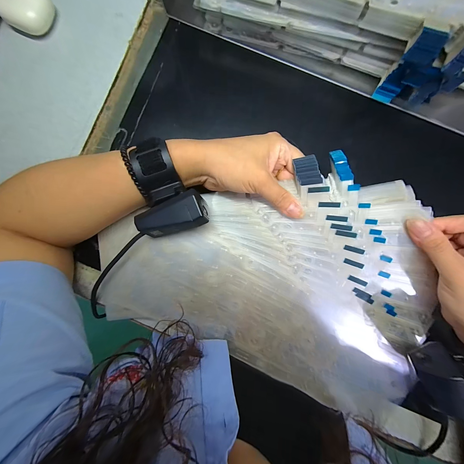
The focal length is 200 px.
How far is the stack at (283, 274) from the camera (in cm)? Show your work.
Opposite edges: (115, 265), (414, 383)
Physical size ≈ 35.2 cm
Apparent size = √((414 − 115)² + (383 − 265)²) = 321 px
Depth = focal length × physical size / apparent size = 200 × 35.2 / 321 = 21.9 cm
